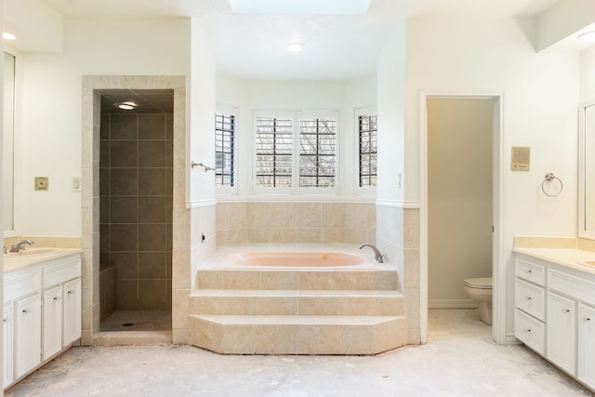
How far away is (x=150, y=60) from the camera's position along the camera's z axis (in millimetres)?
3020

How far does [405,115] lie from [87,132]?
2.55 meters

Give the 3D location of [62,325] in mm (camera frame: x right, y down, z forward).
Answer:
(-1692, 918, 2723)

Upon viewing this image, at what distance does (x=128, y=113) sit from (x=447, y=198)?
350 centimetres

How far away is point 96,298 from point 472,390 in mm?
2844

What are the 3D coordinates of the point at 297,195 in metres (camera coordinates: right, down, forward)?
(-0.01, -0.04, 4.77)

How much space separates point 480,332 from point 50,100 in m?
4.07

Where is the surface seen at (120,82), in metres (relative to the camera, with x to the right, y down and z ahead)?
(-1.42, -0.93, 3.02)

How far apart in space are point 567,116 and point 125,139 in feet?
13.5

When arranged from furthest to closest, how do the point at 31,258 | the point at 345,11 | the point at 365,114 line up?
the point at 365,114, the point at 345,11, the point at 31,258

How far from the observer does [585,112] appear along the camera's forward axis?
2965 millimetres

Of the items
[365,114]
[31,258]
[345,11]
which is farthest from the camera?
[365,114]

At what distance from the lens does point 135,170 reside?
4016mm

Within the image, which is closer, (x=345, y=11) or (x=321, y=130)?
(x=345, y=11)

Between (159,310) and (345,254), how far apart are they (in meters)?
2.04

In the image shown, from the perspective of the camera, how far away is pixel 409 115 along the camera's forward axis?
3.05m

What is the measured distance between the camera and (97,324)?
308 centimetres

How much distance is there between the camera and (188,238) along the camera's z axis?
3.05 metres

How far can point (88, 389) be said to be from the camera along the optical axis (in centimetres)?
236

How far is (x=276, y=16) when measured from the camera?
3037mm

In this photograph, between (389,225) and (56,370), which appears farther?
(389,225)

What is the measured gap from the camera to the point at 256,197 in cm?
473
